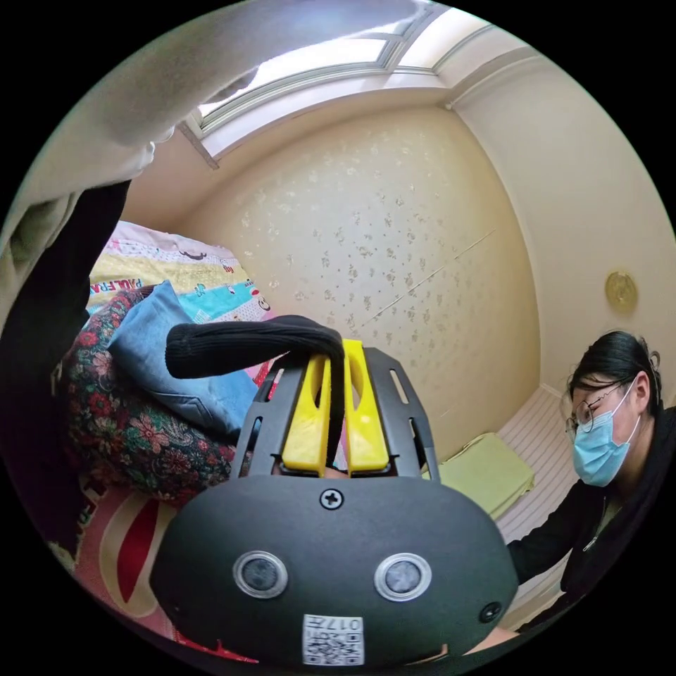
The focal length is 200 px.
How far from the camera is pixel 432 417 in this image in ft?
5.753

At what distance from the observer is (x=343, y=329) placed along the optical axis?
1341 mm

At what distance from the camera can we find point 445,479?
6.066 ft
